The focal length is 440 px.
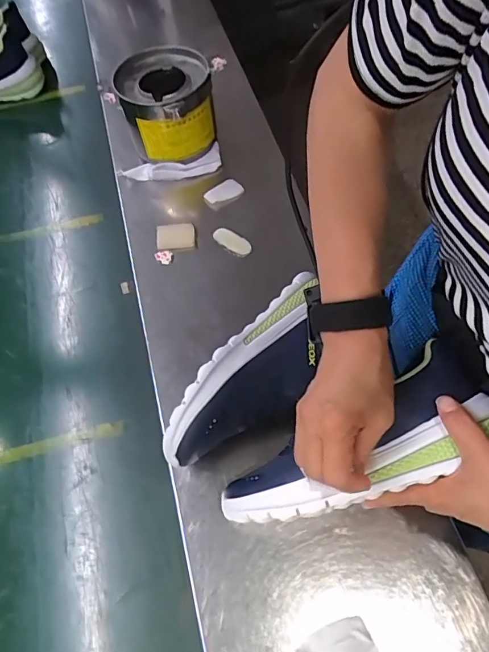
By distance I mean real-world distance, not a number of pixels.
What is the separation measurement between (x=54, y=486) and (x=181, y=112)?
0.516 m

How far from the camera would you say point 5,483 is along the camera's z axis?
1.696 feet

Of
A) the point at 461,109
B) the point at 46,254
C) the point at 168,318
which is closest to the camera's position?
the point at 461,109

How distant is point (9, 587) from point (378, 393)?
0.433 metres

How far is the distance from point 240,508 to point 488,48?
0.366m

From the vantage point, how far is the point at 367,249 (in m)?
0.331

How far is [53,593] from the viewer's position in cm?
46.0

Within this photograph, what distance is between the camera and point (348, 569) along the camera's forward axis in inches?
17.03

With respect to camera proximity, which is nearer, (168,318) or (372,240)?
(372,240)

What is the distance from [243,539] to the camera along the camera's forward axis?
0.453 meters

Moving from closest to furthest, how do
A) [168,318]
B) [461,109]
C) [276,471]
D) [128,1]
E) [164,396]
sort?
[461,109] < [276,471] < [164,396] < [168,318] < [128,1]

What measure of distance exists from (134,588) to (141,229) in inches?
18.28

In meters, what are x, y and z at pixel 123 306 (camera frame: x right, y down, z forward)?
(-0.169, -0.028, 0.623)

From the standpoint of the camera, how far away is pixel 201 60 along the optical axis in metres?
0.674

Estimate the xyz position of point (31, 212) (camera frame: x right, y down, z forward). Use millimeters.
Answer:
(-358, -191, 747)

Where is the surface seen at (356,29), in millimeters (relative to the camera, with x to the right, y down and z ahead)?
(74, -195, 292)

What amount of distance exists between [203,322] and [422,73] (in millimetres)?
394

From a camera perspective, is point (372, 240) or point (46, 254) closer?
point (372, 240)

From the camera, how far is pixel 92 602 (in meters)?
0.455

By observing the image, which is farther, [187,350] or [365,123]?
[187,350]

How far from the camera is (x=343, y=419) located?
30.2 centimetres

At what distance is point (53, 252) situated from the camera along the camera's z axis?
68.5 cm

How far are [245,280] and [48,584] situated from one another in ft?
1.378
